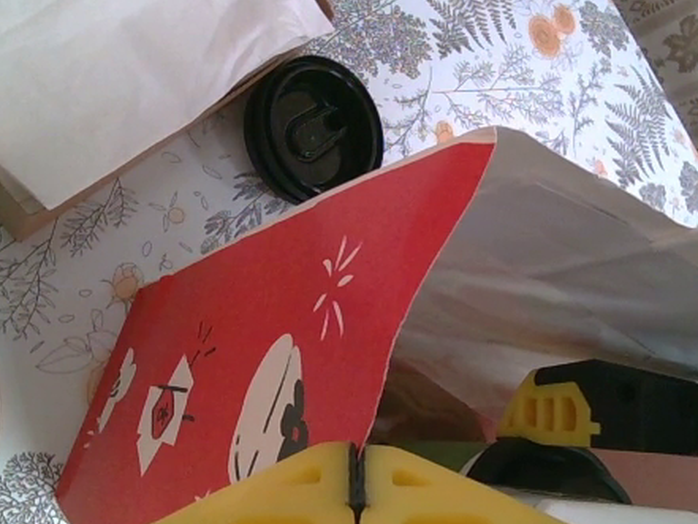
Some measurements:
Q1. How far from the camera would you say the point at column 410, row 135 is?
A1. 45.1 cm.

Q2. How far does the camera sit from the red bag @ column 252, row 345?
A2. 15.5 cm.

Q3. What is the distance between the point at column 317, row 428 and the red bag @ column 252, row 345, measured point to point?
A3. 4.6 cm.

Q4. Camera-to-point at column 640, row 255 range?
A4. 15.8 cm.

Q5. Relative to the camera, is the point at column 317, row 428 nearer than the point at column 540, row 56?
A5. Yes.

